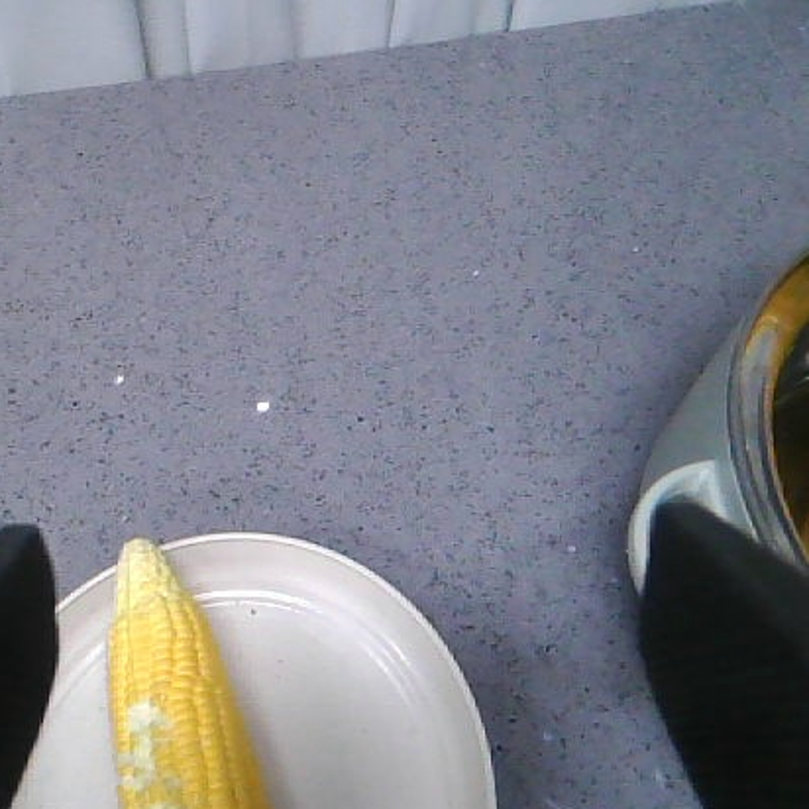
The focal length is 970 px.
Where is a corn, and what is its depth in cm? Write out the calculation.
Location: (193, 788)
Edges: (112, 710), (230, 689)
Size in the image = sqrt((230 - 112)^2 + (710 - 689)^2) = 120 px
Actual size: about 4.2 cm
Distance = focal length * actual size / size in the image = 970 * 4.2 / 120 = 34.0 cm
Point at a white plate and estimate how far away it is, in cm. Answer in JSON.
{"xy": [354, 692], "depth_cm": 39.1}
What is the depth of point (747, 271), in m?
0.53
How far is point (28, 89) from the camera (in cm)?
60.4
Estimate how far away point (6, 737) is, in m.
0.10
